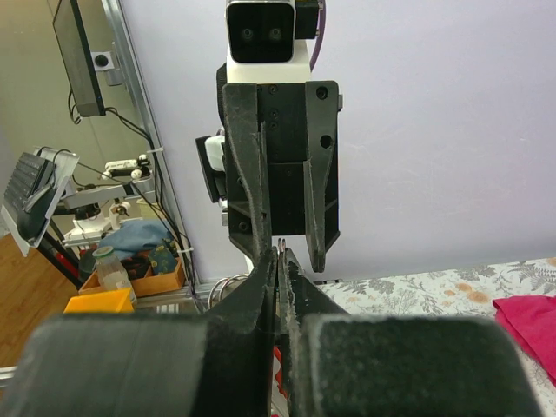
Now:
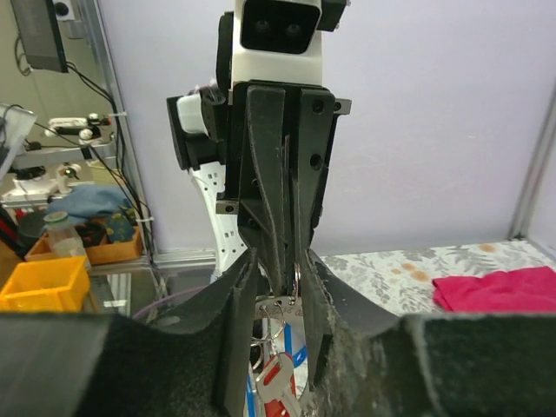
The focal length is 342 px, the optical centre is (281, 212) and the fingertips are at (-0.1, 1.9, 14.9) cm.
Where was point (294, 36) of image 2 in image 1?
[278, 42]
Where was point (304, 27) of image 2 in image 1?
[285, 31]
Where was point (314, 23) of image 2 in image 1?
[292, 23]
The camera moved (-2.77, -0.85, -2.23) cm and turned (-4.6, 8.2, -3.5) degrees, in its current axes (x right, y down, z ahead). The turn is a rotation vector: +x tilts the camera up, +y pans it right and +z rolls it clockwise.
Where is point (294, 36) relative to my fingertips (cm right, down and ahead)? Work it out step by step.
Match in image 1: (278, 42)
Lens distortion: small
Without the rotation = (278, 42) rotated by (4.6, -8.2, 3.5) degrees = (239, 3)
Disparity in x = 239 - 294 = -55 px
Pixels from centre = 239 - 281 = -42 px
Depth = (focal length · move right - pixels from centre · move ahead) / disparity = (342 · (-2.77) - (-42) · (-2.23)) / (-55) = (-947.34 - 93.66) / (-55) = -1041 / (-55) = 18.9 cm
Right of the camera = (x - centre x) · depth / focal length = (294 - 281) · 18.9 / 342 = 0.7 cm
Down from the camera = (y - centre y) · depth / focal length = (36 - 212) · 18.9 / 342 = -9.7 cm
Offset = (right, down, depth) - fingertips = (0.7, -9.7, 18.9) - (-0.1, 1.9, 14.9) = (0.8, -11.6, 4.0) cm
Would the fingertips close on that exact spot? no
